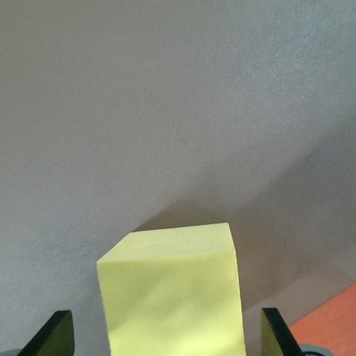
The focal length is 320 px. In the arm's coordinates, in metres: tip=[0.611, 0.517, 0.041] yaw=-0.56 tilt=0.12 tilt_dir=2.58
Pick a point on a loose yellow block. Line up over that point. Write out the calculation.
Loose yellow block: at (174, 301)
Going straight down, the gripper lands at: (167, 315)
Error right in the image ≈ 0.007 m
Error up in the image ≈ 0.017 m
Image right, in the arm's axes = (cos(yaw), sin(yaw)) = (cos(-0.56), sin(-0.56)) = (0.847, -0.531)
Image up, in the arm's axes = (-sin(yaw), cos(yaw)) = (0.531, 0.847)
Move = error right * image right + error up * image up = 0.007 * (0.847, -0.531) + 0.017 * (0.531, 0.847) = (0.015, 0.011) m
New position = tip + move = (0.611, 0.517) + (0.015, 0.011) = (0.626, 0.528) m
Length of the move = sqrt(0.015^2 + 0.011^2) = 0.019 m
Already lined up (within 0.02 m)? 0.019 < 0.02, so yes
